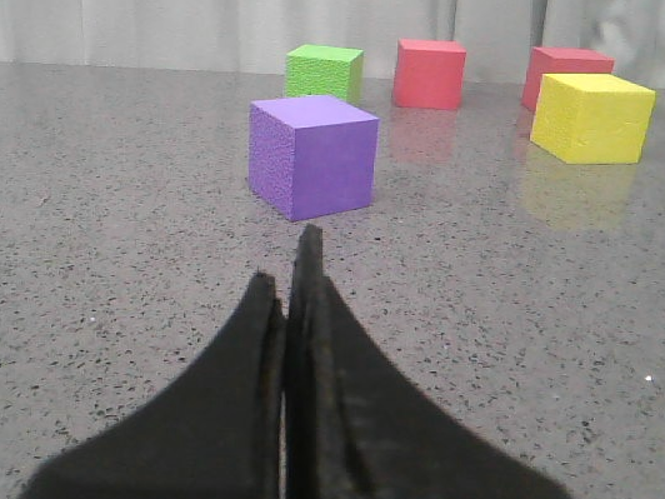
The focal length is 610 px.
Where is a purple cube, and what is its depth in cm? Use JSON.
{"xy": [311, 141], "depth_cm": 35.5}
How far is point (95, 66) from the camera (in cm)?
73.4
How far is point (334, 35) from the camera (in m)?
0.74
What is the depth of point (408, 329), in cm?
27.4
